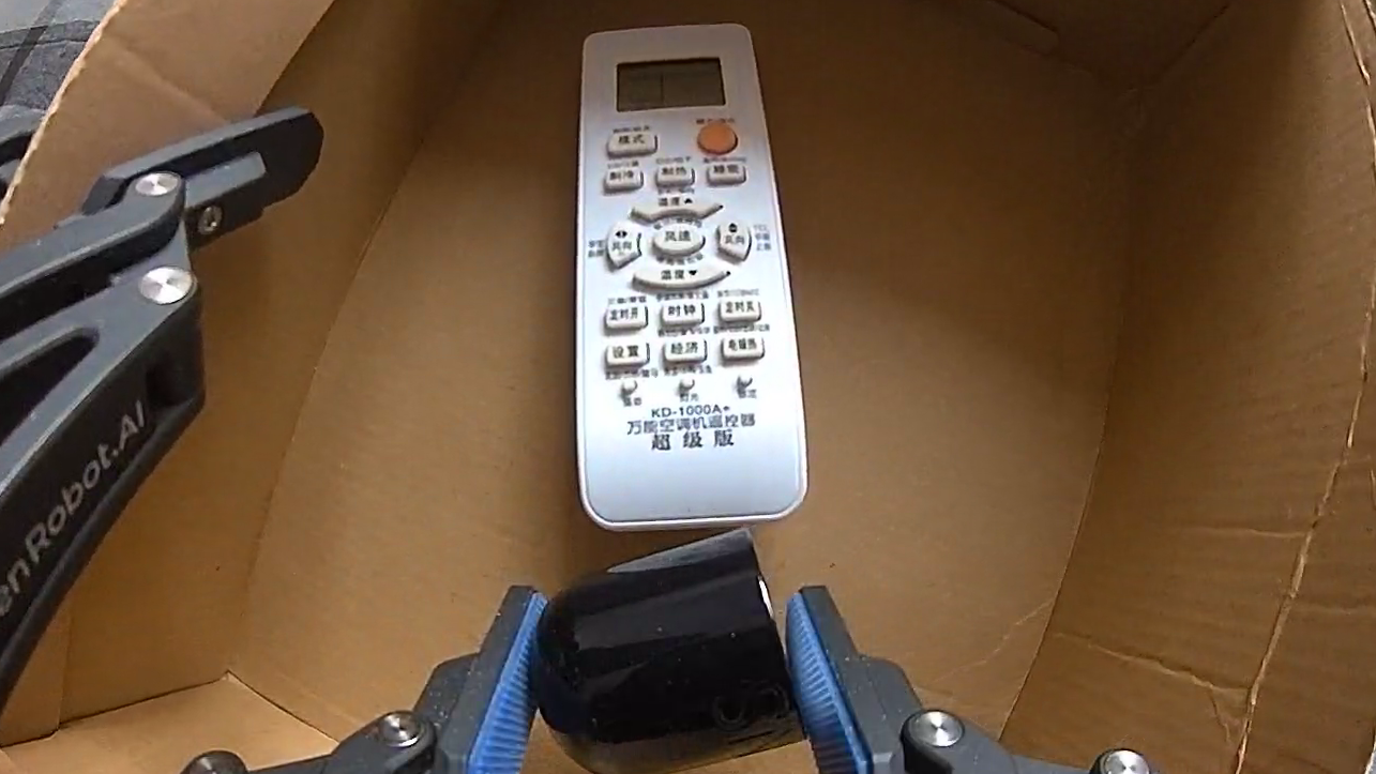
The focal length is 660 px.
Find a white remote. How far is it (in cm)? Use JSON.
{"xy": [691, 431], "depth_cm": 13.3}
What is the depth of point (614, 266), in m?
0.141
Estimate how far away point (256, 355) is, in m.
0.135
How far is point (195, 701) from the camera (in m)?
0.136
